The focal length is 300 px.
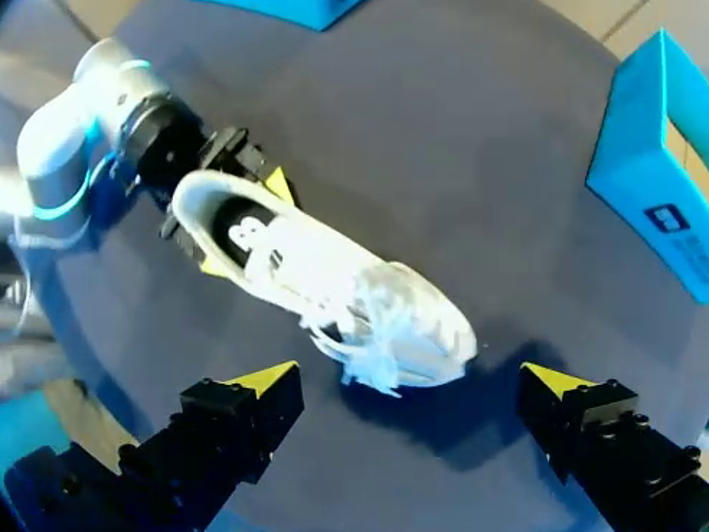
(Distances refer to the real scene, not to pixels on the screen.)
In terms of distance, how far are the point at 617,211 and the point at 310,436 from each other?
47.7 centimetres

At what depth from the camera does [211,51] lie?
0.334m

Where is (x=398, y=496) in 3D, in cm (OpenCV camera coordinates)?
(3.9, 28.6, 29.4)

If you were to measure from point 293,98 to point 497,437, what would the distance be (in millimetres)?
473

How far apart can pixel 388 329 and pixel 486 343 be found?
0.148 metres

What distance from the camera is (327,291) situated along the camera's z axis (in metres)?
0.220

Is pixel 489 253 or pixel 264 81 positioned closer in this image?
pixel 489 253

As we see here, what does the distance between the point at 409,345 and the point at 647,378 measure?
0.413 m

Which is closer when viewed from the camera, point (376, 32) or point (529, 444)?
point (529, 444)

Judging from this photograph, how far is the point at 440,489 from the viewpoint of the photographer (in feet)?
0.955

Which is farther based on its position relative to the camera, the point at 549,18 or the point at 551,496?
the point at 549,18

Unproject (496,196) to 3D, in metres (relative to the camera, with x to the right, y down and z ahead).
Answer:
(0.154, -0.077, 0.301)

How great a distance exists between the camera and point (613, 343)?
11.10 inches

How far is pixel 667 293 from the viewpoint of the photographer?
0.275 meters

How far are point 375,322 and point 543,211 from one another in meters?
0.242

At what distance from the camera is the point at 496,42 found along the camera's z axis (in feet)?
1.014

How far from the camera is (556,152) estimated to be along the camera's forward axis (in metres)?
0.298

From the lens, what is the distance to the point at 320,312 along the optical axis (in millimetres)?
224

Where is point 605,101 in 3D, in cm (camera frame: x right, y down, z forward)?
(37.5, -26.0, 29.5)

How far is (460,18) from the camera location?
314 millimetres

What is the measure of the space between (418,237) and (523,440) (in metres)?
0.284
